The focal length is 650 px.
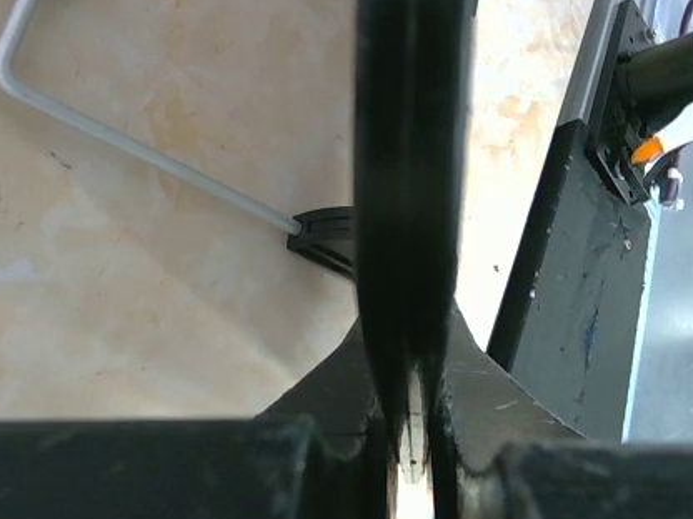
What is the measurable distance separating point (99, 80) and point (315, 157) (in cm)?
8.3

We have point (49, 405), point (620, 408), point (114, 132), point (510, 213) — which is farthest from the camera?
point (620, 408)

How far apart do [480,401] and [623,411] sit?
0.352 meters

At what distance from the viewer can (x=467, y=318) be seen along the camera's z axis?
0.998 feet

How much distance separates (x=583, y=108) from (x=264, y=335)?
311 millimetres

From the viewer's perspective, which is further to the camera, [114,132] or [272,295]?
[272,295]

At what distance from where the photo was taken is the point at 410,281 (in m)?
0.063

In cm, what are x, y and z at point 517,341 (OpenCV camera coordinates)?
(8.7, 4.2, 32.7)

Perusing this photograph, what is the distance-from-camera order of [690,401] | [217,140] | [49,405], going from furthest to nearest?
[690,401], [217,140], [49,405]

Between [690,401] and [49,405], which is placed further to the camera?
[690,401]

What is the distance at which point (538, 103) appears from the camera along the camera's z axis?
389 mm

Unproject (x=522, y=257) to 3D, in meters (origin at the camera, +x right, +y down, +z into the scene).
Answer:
(0.098, -0.001, 0.358)

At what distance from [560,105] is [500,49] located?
0.231 ft

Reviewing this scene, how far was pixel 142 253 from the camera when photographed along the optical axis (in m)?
0.195

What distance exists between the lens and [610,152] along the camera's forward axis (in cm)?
43.3

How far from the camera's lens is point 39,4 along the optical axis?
184 mm

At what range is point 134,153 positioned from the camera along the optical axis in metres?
0.198

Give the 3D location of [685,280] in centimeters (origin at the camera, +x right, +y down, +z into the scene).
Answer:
(28.2, 1.8, 51.8)

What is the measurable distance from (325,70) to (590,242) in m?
0.226

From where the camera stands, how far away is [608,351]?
1.283 feet

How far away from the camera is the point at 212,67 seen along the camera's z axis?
0.222 m

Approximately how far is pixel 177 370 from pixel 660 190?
1.449ft

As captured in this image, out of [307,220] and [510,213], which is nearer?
[307,220]
